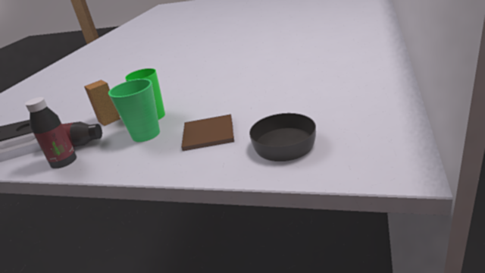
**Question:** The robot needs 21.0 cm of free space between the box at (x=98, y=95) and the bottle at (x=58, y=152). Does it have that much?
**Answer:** no

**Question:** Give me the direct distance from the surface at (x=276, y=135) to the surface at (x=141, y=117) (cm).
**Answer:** 24.5

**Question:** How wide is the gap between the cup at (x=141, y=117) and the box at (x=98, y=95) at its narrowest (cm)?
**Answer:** 7.8

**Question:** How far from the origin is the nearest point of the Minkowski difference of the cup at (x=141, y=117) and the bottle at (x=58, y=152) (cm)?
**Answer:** 9.3

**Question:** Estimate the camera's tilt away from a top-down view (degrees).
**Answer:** 60

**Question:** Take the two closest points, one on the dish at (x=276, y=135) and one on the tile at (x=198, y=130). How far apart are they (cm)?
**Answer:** 3.7

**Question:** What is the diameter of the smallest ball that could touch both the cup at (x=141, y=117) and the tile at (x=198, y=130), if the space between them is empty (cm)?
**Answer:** 4.9

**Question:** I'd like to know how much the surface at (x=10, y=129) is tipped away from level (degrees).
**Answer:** 0

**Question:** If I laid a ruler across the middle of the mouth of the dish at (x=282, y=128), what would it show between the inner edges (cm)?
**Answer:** 10.3

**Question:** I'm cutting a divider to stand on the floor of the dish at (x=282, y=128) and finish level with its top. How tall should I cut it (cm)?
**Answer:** 2.7

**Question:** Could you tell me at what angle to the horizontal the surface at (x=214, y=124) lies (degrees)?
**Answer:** 0

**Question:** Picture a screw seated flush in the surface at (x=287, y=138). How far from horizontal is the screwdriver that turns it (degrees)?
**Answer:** 90

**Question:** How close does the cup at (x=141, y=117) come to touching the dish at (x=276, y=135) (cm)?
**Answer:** 19.3

